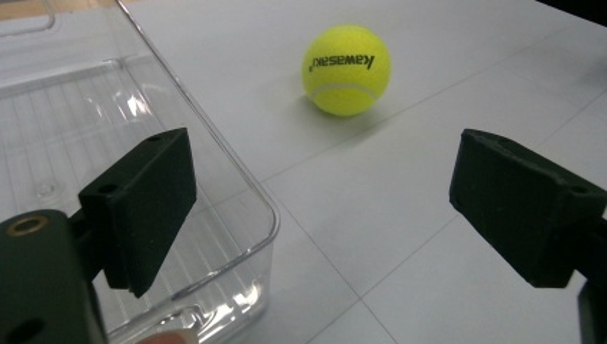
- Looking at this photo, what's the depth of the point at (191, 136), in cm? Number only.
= 22.1
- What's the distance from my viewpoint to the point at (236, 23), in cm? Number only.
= 33.9
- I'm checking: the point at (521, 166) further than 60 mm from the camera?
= yes
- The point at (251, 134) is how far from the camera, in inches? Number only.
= 9.0
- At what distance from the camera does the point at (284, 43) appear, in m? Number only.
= 0.322
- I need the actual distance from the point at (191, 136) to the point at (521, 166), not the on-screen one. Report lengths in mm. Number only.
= 199
